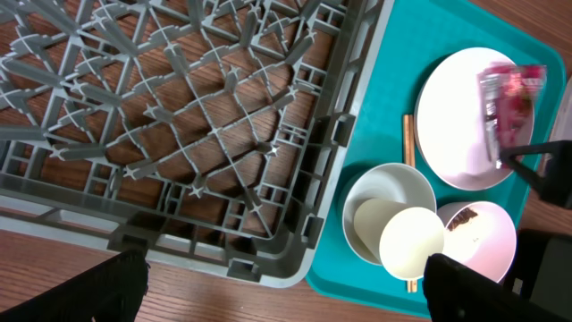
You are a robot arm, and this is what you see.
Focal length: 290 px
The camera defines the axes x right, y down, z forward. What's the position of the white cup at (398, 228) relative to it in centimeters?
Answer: (11.0, 6.6, 28.8)
